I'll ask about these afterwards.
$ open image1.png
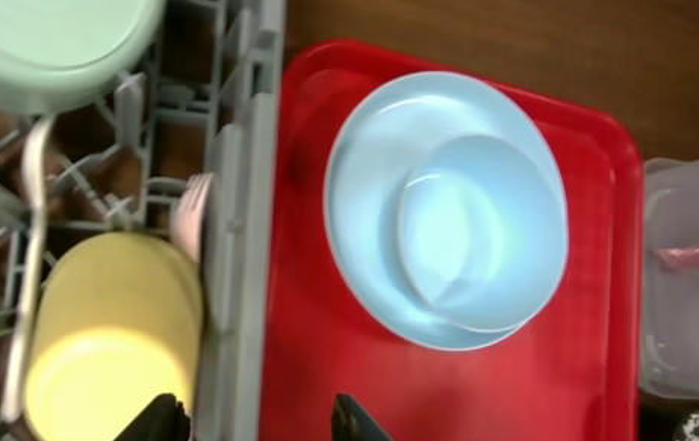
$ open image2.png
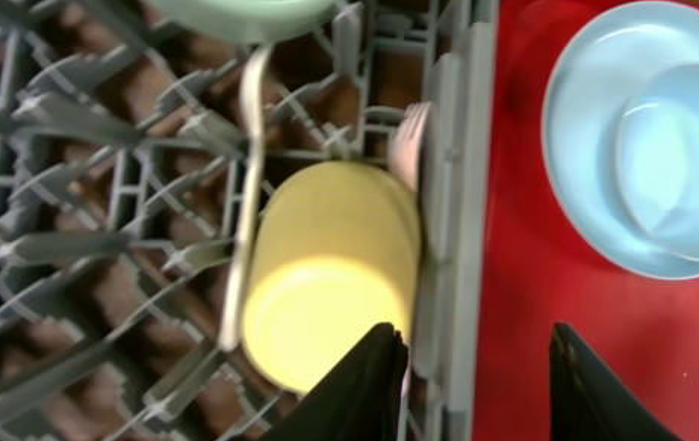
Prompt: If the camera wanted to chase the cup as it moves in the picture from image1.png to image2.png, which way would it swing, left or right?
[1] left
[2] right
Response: 2

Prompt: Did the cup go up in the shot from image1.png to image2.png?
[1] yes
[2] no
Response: 1

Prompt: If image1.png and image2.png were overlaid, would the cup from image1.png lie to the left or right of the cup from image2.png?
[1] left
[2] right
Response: 1

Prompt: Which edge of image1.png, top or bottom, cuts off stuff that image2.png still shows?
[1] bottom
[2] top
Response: 1

